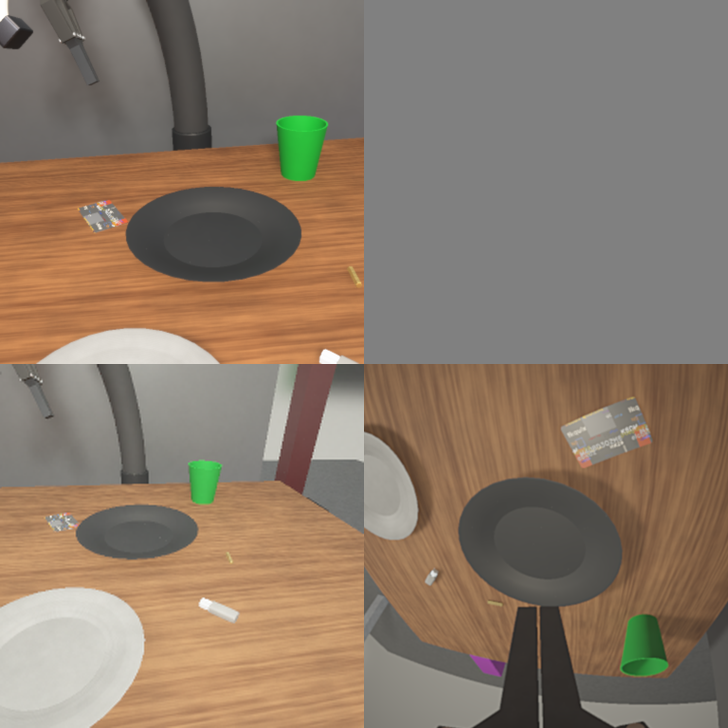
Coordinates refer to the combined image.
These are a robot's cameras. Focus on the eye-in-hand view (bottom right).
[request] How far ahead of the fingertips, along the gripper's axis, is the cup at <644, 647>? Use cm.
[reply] 19.4
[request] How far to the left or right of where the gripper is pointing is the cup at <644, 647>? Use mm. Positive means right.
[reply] +170
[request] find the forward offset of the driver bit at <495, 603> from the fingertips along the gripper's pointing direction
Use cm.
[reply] 33.0
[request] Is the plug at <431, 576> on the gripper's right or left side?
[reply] left
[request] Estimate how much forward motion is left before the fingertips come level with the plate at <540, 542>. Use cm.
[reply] 24.9
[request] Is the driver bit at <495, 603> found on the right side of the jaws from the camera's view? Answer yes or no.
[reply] No.
